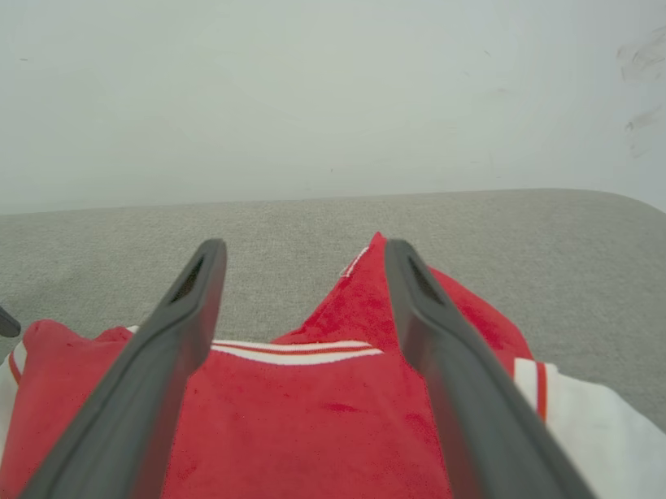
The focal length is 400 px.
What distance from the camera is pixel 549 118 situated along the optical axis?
1.857ft

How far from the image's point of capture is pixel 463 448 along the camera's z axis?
6.5 centimetres

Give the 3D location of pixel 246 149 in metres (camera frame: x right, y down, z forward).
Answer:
(-0.127, -0.148, 0.572)

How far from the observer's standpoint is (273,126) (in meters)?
0.556

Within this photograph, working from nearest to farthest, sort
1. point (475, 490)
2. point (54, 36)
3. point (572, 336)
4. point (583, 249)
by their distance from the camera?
point (475, 490) → point (572, 336) → point (583, 249) → point (54, 36)

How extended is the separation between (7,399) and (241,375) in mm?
118

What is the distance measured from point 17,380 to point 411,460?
0.195 m

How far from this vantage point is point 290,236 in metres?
0.359

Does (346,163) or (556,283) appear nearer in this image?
(556,283)

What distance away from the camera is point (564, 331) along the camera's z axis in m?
0.262

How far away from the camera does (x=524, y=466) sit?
0.193 feet

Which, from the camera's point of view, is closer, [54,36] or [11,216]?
[11,216]

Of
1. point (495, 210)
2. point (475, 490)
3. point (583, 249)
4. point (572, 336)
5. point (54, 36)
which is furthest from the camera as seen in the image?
point (54, 36)

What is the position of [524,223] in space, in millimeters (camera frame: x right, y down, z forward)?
(174, -24, 377)

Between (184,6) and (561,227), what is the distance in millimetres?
496

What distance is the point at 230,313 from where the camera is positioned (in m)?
0.272

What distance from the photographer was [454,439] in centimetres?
6.9

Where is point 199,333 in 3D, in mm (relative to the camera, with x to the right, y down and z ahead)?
(-29, 18, 86)

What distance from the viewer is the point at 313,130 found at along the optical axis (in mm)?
561

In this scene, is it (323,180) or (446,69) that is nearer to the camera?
(446,69)

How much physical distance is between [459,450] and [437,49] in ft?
1.786

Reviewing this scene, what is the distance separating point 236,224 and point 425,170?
0.331m

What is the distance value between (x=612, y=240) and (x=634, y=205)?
11.1cm
